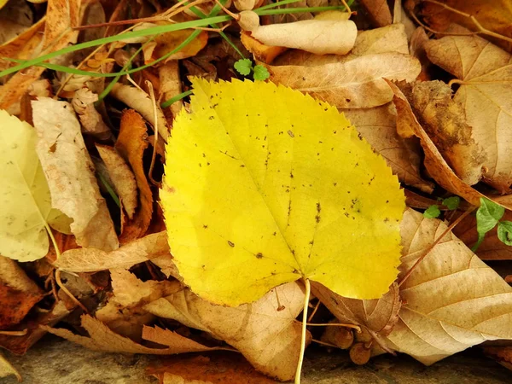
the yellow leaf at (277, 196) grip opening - 7.0cm.
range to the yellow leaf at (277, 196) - 19.5cm.
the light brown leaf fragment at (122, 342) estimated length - 5.1cm.
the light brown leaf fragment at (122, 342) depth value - 21.3cm.
